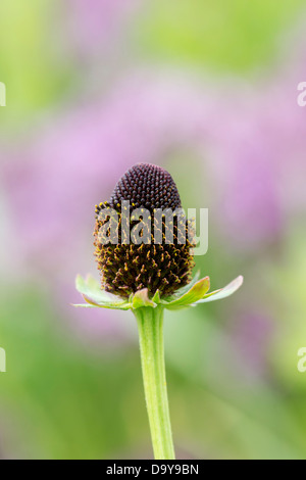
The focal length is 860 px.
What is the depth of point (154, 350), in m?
0.199
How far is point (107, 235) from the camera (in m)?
0.202
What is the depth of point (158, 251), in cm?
19.8
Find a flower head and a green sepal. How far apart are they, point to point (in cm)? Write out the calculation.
Flower head: pixel (147, 251), depth ≈ 19.7 cm
Green sepal: pixel (98, 295), depth ≈ 21.0 cm
Gap in the image plane ≈ 1.6 cm
Depth gap = 21.0 - 19.7 = 1.3 cm
Straight-line distance = sqrt(gap in the image plane^2 + depth gap^2) = sqrt(1.6^2 + 1.3^2) = 2.1 cm
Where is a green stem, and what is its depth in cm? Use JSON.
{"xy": [154, 379], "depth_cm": 19.5}
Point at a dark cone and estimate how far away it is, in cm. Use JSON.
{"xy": [145, 255], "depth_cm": 19.7}
